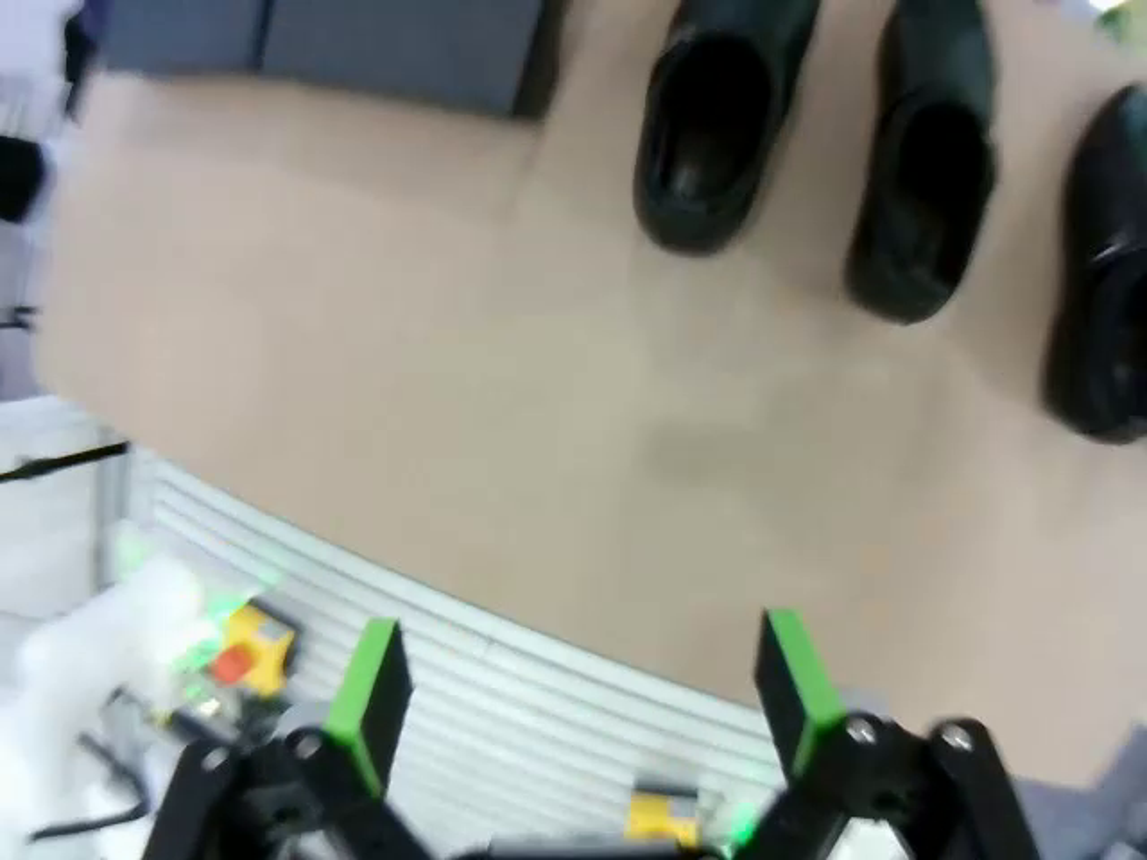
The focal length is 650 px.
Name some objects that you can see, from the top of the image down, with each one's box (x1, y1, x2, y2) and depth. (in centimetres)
black shoe: [634, 0, 819, 253]; 33.2 cm
black shoe: [846, 0, 995, 322]; 31.2 cm
dark gray box: [262, 0, 565, 116]; 34.7 cm
dark gray box: [102, 0, 269, 73]; 38.6 cm
black shoe: [1045, 86, 1147, 443]; 30.7 cm
yellow device: [215, 602, 298, 697]; 63.5 cm
yellow device: [625, 783, 701, 847]; 59.2 cm

